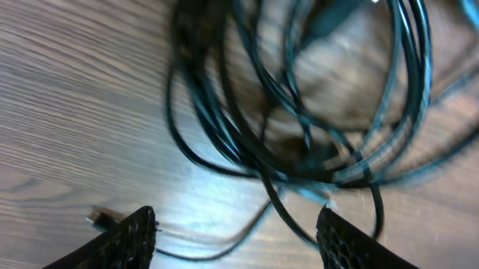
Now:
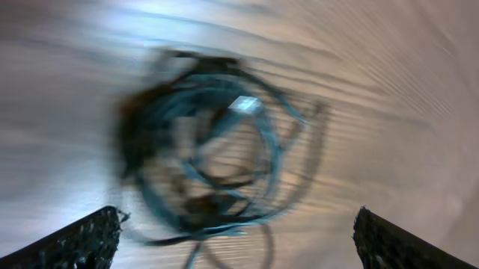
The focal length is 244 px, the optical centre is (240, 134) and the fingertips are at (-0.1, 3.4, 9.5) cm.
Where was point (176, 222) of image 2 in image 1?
[238, 150]
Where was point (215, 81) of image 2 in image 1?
out of view
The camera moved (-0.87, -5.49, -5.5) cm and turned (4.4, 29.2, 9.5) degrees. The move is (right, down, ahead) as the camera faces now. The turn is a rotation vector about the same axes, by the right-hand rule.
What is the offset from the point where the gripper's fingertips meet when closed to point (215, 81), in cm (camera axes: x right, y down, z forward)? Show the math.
In image 1: out of view, so can't triangulate
Estimated depth ≈ 17.2 cm
Right of the camera = (x - centre x) · depth / focal length = (215 - 240) · 17.2 / 244 = -1.8 cm
Down from the camera = (y - centre y) · depth / focal length = (81 - 134) · 17.2 / 244 = -3.7 cm
From the fingertips = (right, down, depth) - fingertips = (-1.8, -3.7, 17.2) - (-0.1, 3.4, 9.5) = (-1.7, -7.1, 7.7) cm
Between the fingers? no
